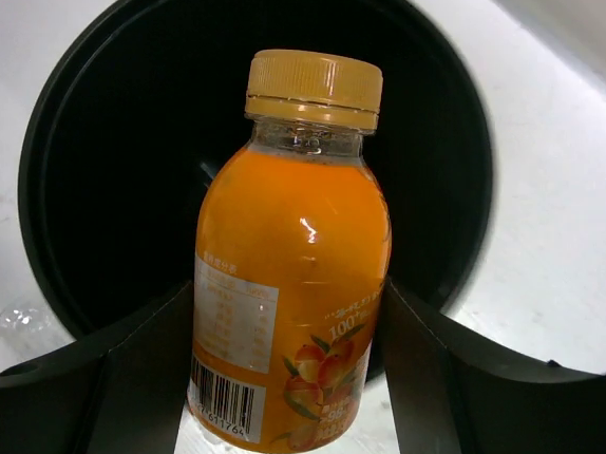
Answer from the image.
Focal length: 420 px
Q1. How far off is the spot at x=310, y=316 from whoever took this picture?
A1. 11.1 centimetres.

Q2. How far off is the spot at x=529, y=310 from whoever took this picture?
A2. 44.5 centimetres.

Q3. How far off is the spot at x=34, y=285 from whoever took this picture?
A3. 47.4 centimetres.

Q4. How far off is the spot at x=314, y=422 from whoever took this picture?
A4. 12.1 centimetres.

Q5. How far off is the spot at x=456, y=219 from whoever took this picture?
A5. 21.2 centimetres.

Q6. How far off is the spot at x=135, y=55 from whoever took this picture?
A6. 24.2 centimetres.

